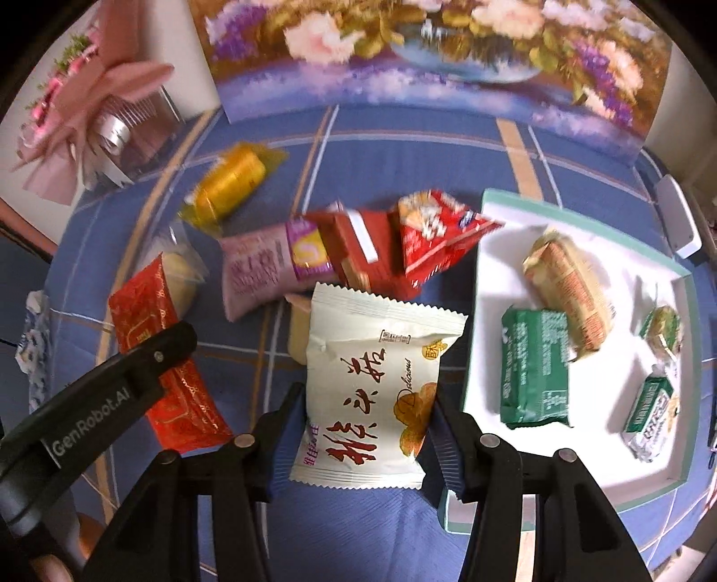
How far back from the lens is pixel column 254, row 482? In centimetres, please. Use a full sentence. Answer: Measured from the camera, pixel column 254, row 482 is 6.1 centimetres away.
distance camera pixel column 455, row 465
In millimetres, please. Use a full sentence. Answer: Looking through the camera, pixel column 455, row 465 is about 72 millimetres away.
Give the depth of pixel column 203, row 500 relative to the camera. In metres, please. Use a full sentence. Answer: From the lens, pixel column 203, row 500 is about 0.174 metres away.
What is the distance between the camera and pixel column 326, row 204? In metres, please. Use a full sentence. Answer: Measured from the camera, pixel column 326, row 204 is 0.219 metres away.
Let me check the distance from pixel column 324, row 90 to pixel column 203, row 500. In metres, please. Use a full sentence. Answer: The actual distance between pixel column 324, row 90 and pixel column 203, row 500 is close to 0.451 metres.
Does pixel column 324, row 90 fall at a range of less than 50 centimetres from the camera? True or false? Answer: True
